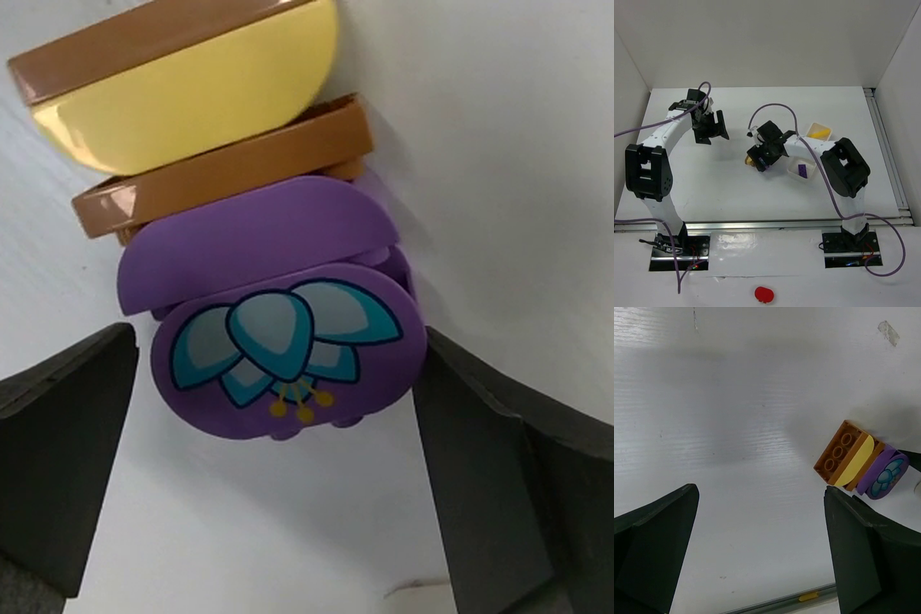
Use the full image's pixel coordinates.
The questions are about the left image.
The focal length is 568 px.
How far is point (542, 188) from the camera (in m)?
0.136
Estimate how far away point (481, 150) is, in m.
0.134
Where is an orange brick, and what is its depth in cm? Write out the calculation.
Location: (237, 173)
Edge pixels: (84, 226), (369, 130)
Size in the image = sqrt((369 - 84)**2 + (226 - 130)**2) = 301 px
True size ~ 6.2 cm
Distance from the camera = focal length * true size / size in the image = 568 * 6.2 / 301 = 11.7 cm
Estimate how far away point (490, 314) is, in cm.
14.9
